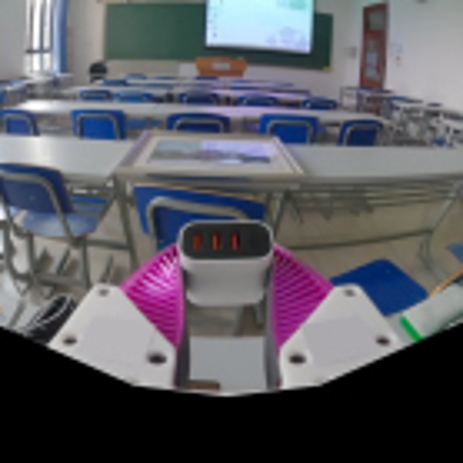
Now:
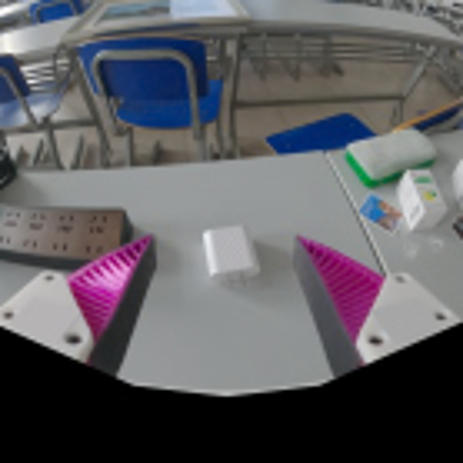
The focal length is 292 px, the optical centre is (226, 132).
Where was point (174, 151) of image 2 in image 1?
hidden
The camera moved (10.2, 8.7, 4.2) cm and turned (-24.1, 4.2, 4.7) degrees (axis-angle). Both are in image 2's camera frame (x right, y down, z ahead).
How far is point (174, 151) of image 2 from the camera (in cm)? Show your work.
Match in image 1: hidden, so can't triangulate
Estimated depth ≈ 154.8 cm
